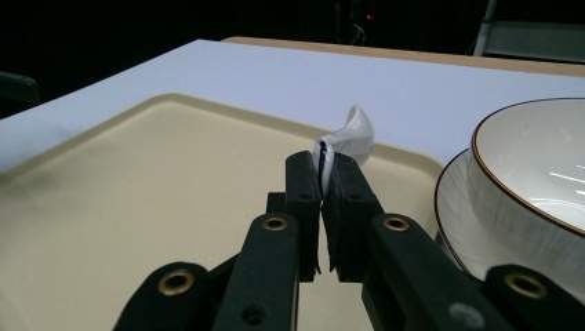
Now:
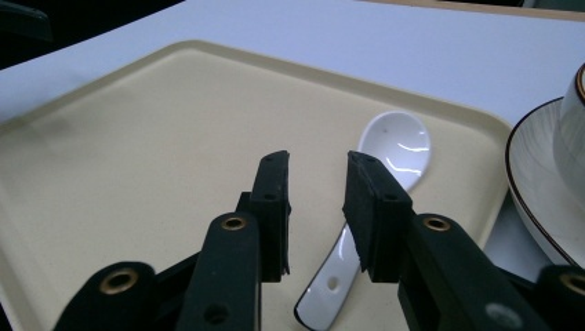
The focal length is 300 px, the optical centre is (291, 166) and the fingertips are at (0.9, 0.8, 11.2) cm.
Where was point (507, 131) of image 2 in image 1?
[438, 171]
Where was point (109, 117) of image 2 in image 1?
[93, 170]
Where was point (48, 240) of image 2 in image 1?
[31, 294]
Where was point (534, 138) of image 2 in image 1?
[461, 176]
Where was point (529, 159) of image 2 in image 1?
[456, 194]
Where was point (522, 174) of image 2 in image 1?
[449, 208]
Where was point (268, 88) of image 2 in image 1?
[241, 138]
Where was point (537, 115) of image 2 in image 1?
[461, 158]
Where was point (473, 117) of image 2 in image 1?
[415, 159]
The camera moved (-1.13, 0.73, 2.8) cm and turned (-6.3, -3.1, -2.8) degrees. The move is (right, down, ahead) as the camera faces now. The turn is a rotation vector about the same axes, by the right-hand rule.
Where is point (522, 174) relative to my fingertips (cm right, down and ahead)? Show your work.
Same point in image 1: (449, 208)
Lens distortion: small
Without the rotation = (449, 208) rotated by (6.3, 3.1, 2.8) degrees = (467, 184)
Parallax in x = 467 − 522 = -55 px
Pixels from centre = 467 − 291 = 176 px
Depth = (focal length × move right − pixels from centre × move ahead) ÷ parallax = (300 × (-1.13) − 176 × 2.8) ÷ (-55) = (-339 − 492.8) ÷ (-55) = -831.8 ÷ (-55) = 15.1 cm
Right of the camera = (x − centre x) × depth ÷ focal length = (522 − 291) × 15.1 ÷ 300 = 11.6 cm
Down from the camera = (y − centre y) × depth ÷ focal length = (174 − 166) × 15.1 ÷ 300 = 0.4 cm
Offset = (right, down, depth) − fingertips = (11.6, 0.4, 15.1) − (0.9, 0.8, 11.2) = (10.7, -0.4, 3.9) cm
Between the fingers? no
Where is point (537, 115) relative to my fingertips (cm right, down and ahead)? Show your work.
Same point in image 1: (461, 158)
Lens distortion: small
Without the rotation = (461, 158) rotated by (6.3, 3.1, 2.8) degrees = (486, 133)
Parallax in x = 486 − 537 = -51 px
Pixels from centre = 486 − 291 = 195 px
Depth = (focal length × move right − pixels from centre × move ahead) ÷ parallax = (300 × (-1.13) − 195 × 2.8) ÷ (-51) = (-339 − 546) ÷ (-51) = -885 ÷ (-51) = 17.4 cm
Right of the camera = (x − centre x) × depth ÷ focal length = (537 − 291) × 17.4 ÷ 300 = 14.3 cm
Down from the camera = (y − centre y) × depth ÷ focal length = (115 − 166) × 17.4 ÷ 300 = -3.0 cm
Offset = (right, down, depth) − fingertips = (14.3, -3.0, 17.4) − (0.9, 0.8, 11.2) = (13.4, -3.8, 6.2) cm
Between the fingers? no
